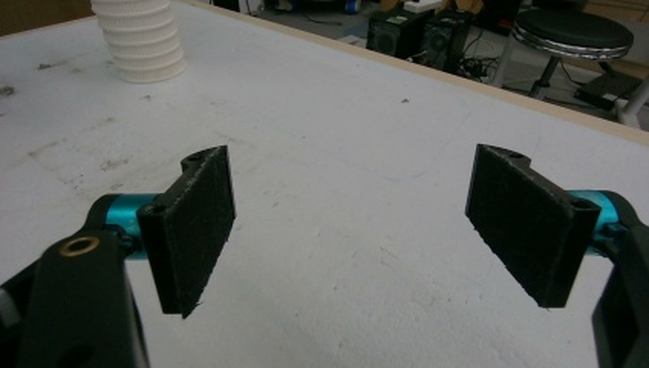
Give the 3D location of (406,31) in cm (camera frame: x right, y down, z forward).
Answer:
(37.6, -69.5, 150.2)

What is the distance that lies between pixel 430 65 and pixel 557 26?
70.9cm

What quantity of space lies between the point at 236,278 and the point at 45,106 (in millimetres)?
307

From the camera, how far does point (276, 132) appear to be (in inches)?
12.44

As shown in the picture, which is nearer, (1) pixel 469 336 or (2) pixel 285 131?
(1) pixel 469 336

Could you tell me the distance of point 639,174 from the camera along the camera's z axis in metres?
0.284

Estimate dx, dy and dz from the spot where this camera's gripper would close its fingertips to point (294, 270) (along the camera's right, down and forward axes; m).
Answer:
(-0.027, 0.045, 0.095)

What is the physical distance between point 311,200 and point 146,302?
4.92 inches

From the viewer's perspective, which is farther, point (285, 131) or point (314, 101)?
point (314, 101)

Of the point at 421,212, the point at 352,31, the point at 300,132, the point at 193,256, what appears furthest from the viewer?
the point at 352,31

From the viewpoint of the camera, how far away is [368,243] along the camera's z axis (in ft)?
0.736

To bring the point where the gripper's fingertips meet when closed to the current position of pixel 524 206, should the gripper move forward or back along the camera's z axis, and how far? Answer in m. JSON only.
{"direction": "back", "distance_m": 0.026}

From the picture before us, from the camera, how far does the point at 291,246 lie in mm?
221

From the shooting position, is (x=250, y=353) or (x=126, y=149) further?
(x=126, y=149)

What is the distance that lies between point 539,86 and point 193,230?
4.416 feet

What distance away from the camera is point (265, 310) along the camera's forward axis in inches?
7.41

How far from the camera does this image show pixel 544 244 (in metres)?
0.080

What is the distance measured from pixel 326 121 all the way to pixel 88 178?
0.211m

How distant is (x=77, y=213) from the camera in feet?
0.775

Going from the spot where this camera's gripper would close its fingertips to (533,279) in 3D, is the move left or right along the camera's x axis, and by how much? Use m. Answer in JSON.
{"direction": "right", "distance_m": 0.044}

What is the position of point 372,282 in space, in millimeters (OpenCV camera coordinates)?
(30, 60, 203)

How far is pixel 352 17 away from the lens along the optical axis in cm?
269.3

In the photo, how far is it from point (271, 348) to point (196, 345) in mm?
39

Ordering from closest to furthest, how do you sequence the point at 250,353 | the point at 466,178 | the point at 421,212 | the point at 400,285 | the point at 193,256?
the point at 193,256 < the point at 250,353 < the point at 400,285 < the point at 421,212 < the point at 466,178

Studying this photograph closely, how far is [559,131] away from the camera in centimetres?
32.9

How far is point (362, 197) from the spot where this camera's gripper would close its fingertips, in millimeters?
145

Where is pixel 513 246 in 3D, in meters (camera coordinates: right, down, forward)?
(0.052, 0.017, 0.091)
